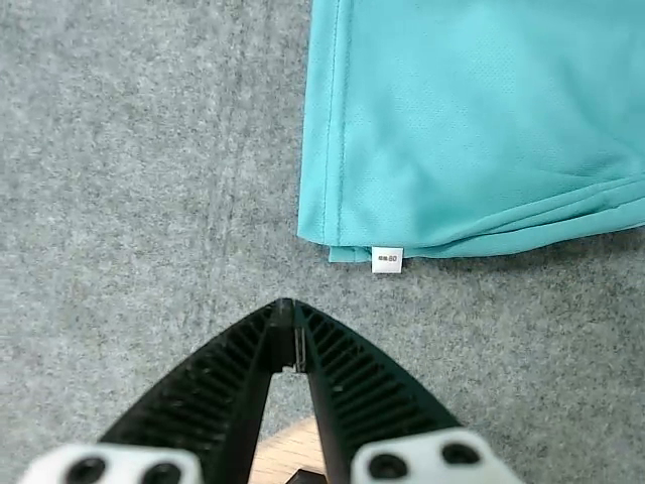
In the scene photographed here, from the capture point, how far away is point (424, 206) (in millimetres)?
214

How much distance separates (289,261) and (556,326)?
12.9 centimetres

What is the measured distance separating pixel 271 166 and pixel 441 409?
6.31 inches

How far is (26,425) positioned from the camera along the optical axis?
0.242m

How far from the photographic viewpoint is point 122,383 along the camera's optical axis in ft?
0.773

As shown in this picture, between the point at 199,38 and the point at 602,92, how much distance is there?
192 mm

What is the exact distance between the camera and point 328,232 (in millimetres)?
217

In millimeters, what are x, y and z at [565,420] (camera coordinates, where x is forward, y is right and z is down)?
(214, 119, 85)

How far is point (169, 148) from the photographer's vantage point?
0.754 ft

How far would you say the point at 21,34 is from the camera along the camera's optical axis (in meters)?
0.236

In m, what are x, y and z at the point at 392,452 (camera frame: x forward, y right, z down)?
(0.074, 0.013, 0.035)

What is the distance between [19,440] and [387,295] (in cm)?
20.9

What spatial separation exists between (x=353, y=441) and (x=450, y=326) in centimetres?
15.0

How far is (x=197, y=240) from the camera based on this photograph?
0.230m

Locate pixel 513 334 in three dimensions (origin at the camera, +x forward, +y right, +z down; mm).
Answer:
(216, 95, 45)

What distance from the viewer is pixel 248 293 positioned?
0.227m

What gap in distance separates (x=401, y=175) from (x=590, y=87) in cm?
9.4

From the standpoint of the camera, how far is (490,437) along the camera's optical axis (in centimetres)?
21.7
